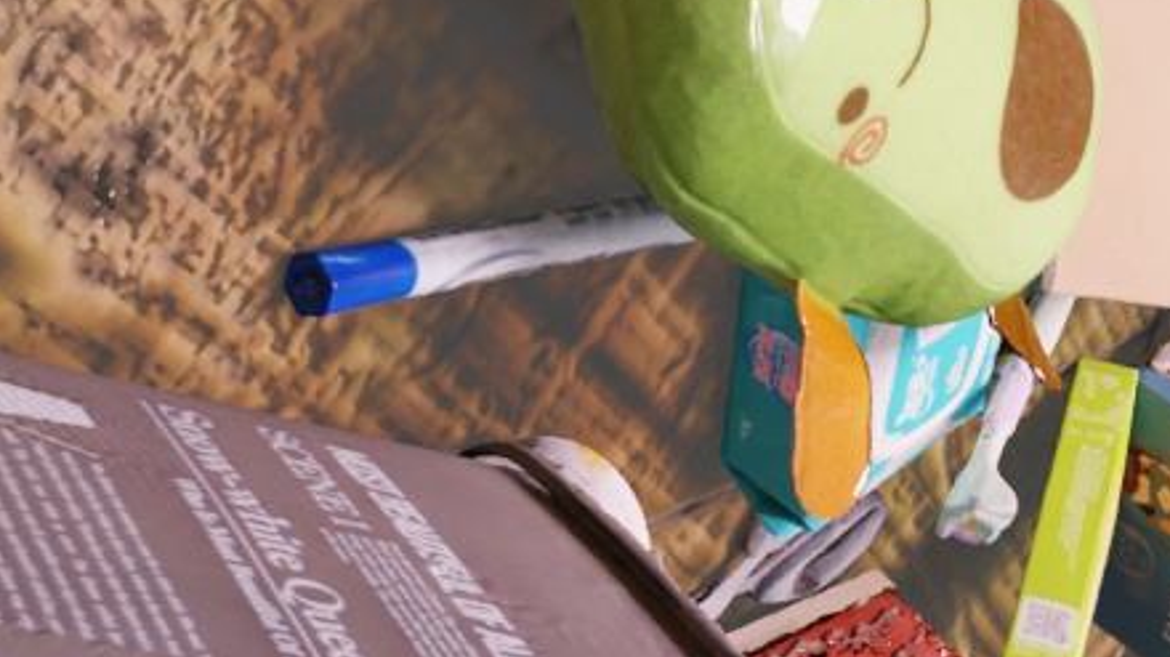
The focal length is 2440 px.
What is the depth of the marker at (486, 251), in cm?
61.7
